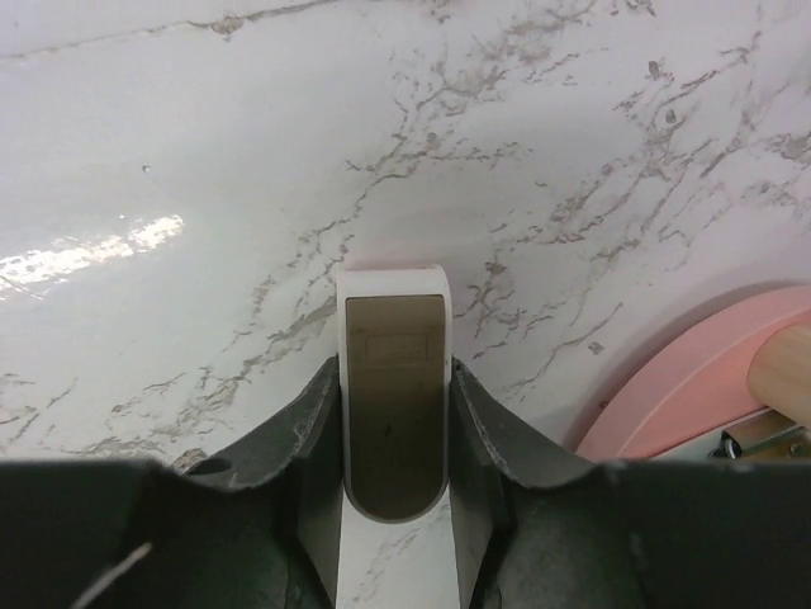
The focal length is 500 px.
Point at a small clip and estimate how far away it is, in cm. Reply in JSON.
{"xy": [395, 368], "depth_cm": 12.2}
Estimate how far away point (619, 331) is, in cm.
18.1
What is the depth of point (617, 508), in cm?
4.0
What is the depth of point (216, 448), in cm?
15.1
